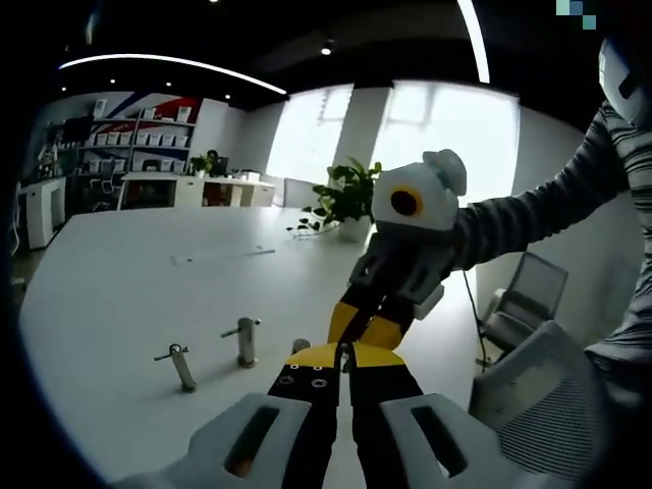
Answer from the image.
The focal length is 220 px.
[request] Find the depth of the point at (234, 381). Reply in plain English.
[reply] Relative to the camera, the point at (234, 381) sits at a depth of 18.9 centimeters.
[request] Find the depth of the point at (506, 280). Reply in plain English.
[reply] Relative to the camera, the point at (506, 280) sits at a depth of 191.3 centimeters.
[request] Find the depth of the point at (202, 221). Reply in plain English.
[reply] Relative to the camera, the point at (202, 221) sits at a depth of 69.2 centimeters.
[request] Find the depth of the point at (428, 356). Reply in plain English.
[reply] Relative to the camera, the point at (428, 356) sits at a depth of 31.2 centimeters.
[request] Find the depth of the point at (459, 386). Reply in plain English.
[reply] Relative to the camera, the point at (459, 386) sits at a depth of 24.4 centimeters.
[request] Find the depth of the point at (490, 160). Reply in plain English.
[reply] Relative to the camera, the point at (490, 160) sits at a depth of 192.4 centimeters.
